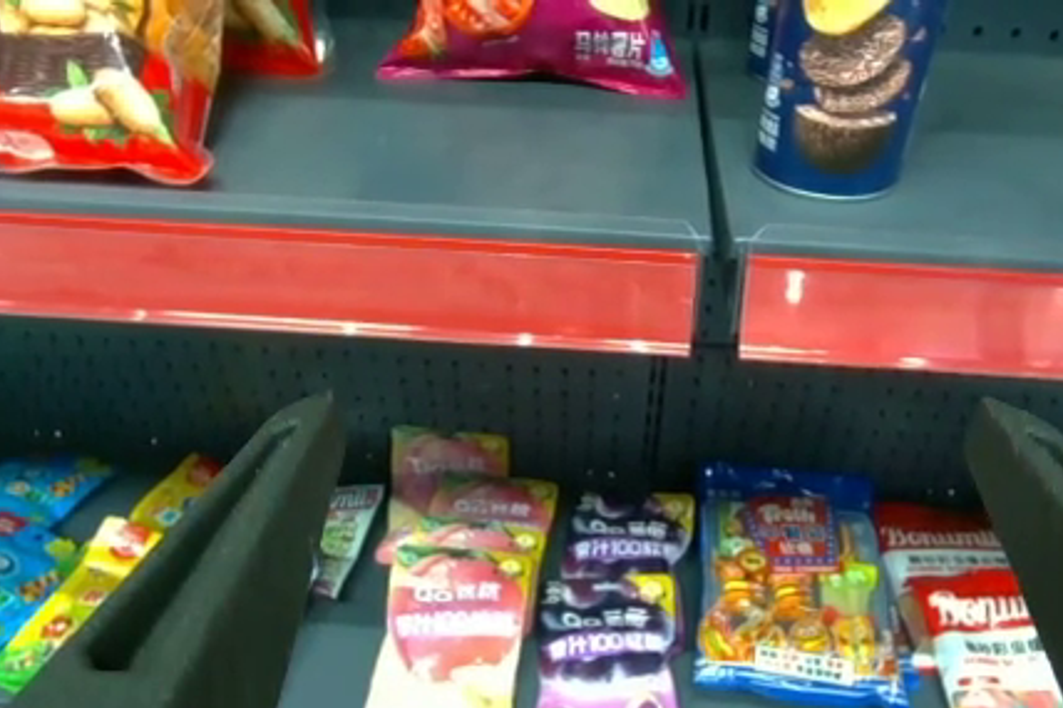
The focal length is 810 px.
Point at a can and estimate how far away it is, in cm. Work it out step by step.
Pixel: (853, 45)
Edges: (768, 79), (917, 105)
Apparent size = √((917 - 768)² + (105 - 79)²) = 151 px
Actual size ≈ 6.2 cm
Depth = focal length × actual size / apparent size = 810 × 6.2 / 151 = 33.3 cm
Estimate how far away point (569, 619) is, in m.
0.661
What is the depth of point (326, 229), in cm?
30.5
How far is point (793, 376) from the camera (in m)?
0.707
